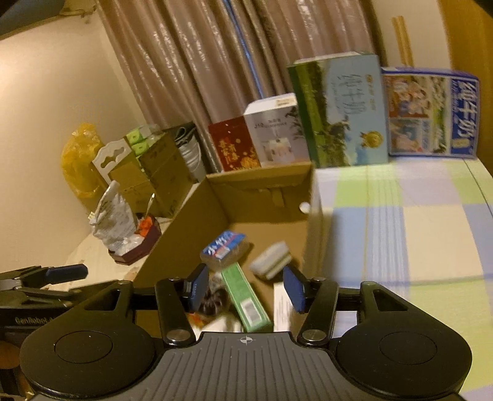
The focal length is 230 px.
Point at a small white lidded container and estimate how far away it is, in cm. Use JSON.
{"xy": [271, 261], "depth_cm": 33.7}
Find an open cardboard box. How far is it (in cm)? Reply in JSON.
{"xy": [184, 228], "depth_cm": 38.4}
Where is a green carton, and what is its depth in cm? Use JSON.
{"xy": [246, 299], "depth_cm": 29.0}
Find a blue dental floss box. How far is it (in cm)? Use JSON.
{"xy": [224, 248], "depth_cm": 39.8}
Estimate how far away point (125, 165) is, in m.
1.08
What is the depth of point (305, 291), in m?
0.09
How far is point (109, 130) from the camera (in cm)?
152.8
